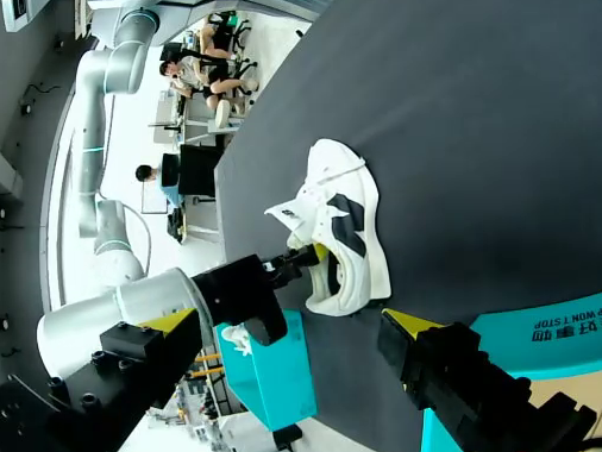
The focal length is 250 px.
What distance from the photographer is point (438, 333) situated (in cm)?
7.5

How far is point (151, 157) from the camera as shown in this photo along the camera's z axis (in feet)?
9.93

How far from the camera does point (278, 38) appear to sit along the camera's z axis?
213.5 cm

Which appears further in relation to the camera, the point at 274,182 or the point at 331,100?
the point at 274,182

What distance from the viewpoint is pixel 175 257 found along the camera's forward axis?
2.94 m

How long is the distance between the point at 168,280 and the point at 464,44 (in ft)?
1.49

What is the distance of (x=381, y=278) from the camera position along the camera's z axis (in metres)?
0.35

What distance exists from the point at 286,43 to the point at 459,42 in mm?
2424

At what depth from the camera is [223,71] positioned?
8.460ft

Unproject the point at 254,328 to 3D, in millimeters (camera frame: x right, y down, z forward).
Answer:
(-58, 130, 293)

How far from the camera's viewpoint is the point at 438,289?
29.2 centimetres

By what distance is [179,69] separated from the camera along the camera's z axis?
7.807 feet

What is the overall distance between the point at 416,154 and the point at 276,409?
59.9cm

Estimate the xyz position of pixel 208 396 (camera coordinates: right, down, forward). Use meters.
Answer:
(-1.090, 2.090, 2.391)

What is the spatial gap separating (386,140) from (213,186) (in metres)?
2.13

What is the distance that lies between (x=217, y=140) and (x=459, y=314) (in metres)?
3.77

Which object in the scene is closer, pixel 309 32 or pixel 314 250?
pixel 314 250

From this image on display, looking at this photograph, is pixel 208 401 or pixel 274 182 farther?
pixel 208 401

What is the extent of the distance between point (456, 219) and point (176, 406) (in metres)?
3.73

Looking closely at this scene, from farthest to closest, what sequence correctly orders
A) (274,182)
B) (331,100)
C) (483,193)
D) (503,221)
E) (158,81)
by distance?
1. (158,81)
2. (274,182)
3. (331,100)
4. (483,193)
5. (503,221)

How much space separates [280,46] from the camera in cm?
213.0

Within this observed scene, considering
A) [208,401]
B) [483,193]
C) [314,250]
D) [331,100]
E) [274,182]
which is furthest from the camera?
[208,401]

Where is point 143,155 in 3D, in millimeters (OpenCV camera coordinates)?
(-2232, -998, 2963)
